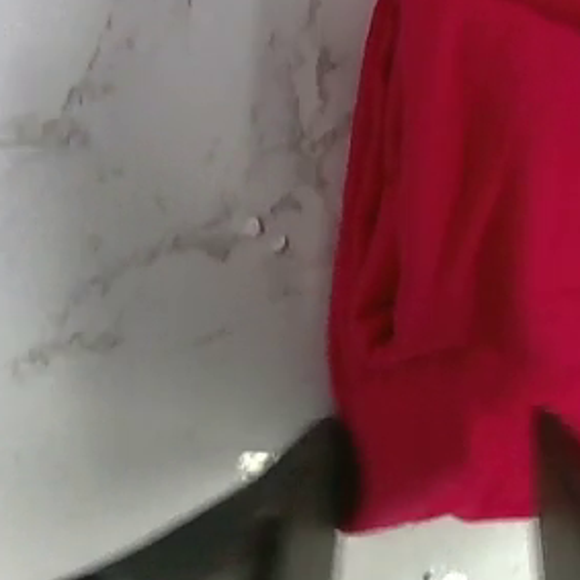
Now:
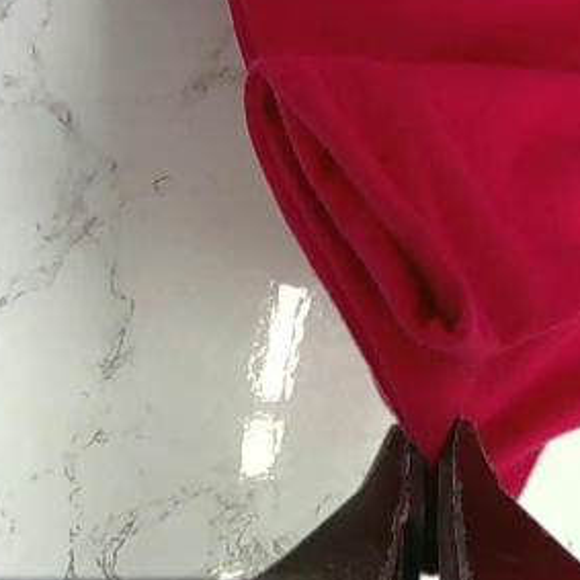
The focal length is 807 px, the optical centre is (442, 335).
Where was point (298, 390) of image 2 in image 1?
out of view
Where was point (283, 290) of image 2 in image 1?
out of view
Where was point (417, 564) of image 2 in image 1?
on the gripper
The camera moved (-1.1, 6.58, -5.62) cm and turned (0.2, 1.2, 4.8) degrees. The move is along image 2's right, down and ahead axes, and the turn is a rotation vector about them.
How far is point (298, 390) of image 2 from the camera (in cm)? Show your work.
Same point in image 1: out of view, so can't triangulate
Estimated depth ≈ 22.2 cm
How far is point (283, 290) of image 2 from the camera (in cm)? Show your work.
Same point in image 1: out of view, so can't triangulate
Estimated depth ≈ 20.8 cm
